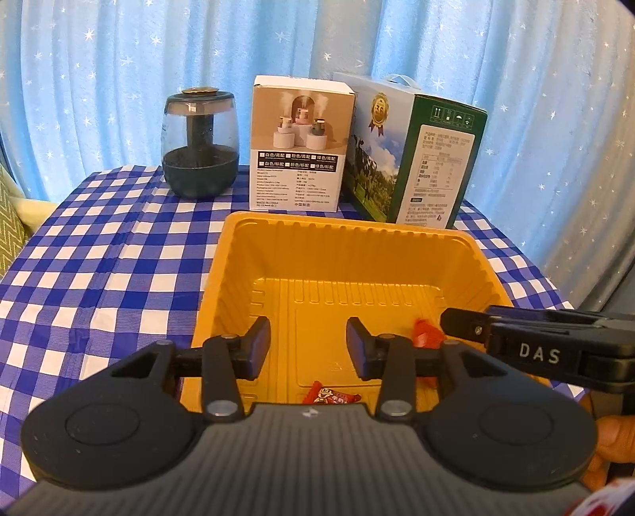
Looking through the camera, pixel (x=182, y=115) is about thirty-seven centimetres away.
Of pixel (x=242, y=299) and pixel (x=340, y=165), the one nearer the lens is pixel (x=242, y=299).
In camera coordinates, pixel (x=420, y=171) has a depth of thirty-four centimetres.
In this photo, of pixel (x=452, y=162) and pixel (x=464, y=35), the one closer to the camera is pixel (x=452, y=162).
Pixel (x=269, y=269) lies at roughly thirty-one centimetres from the camera.
